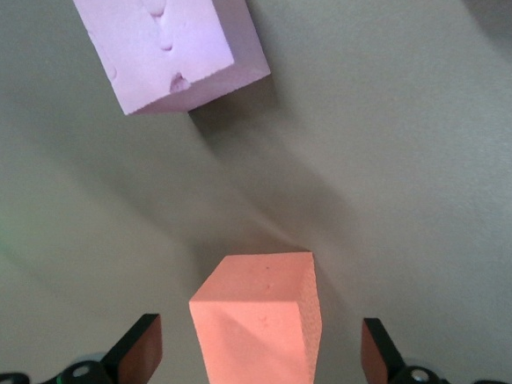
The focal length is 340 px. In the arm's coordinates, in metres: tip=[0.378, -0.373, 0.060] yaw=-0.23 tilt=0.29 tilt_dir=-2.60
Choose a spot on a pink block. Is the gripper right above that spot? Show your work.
Pink block: at (256, 307)
Going straight down, the gripper lands at: (265, 325)
Error right in the image ~ -0.005 m
Error up in the image ~ 0.009 m
Image right, in the arm's axes = (cos(yaw), sin(yaw)) = (cos(-0.23), sin(-0.23)) = (0.974, -0.228)
Image up, in the arm's axes = (-sin(yaw), cos(yaw)) = (0.228, 0.974)
Move = error right * image right + error up * image up = -0.005 * (0.974, -0.228) + 0.009 * (0.228, 0.974) = (-0.003, 0.010) m
New position = tip + move = (0.378, -0.373) + (-0.003, 0.010) = (0.375, -0.363) m
Distance to move = sqrt((-0.003)**2 + 0.010**2) = 0.010 m
Lined up (within 0.02 m)? 0.010 < 0.02, so yes
